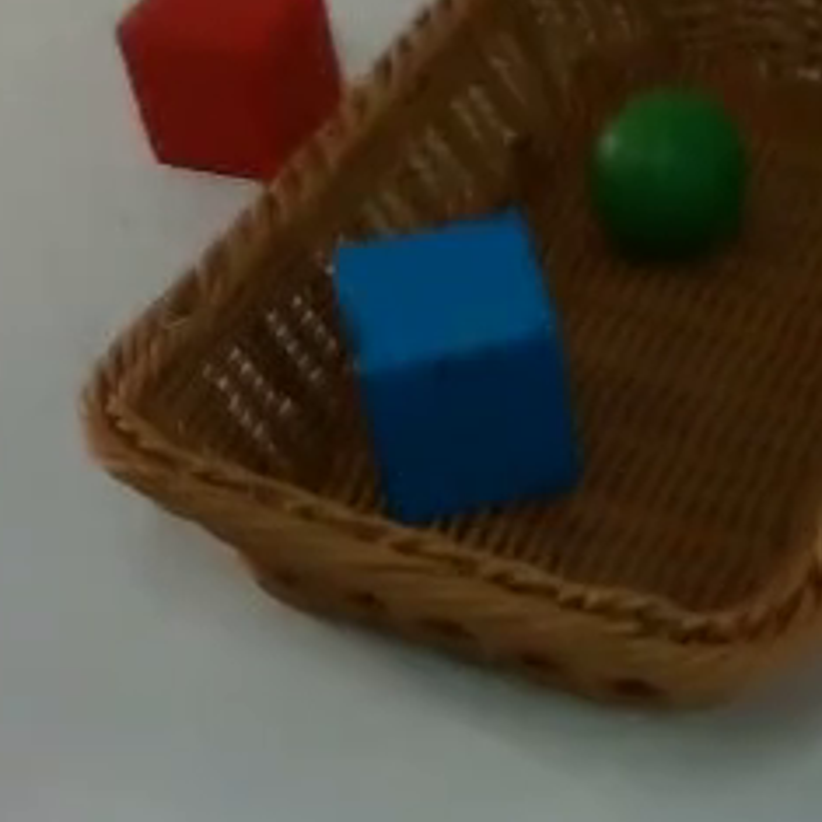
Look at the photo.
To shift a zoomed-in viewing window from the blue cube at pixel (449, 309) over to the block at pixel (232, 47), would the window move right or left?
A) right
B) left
B
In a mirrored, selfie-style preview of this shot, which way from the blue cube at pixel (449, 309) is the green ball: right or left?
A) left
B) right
A
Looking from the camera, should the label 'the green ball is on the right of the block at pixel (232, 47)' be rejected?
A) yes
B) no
B
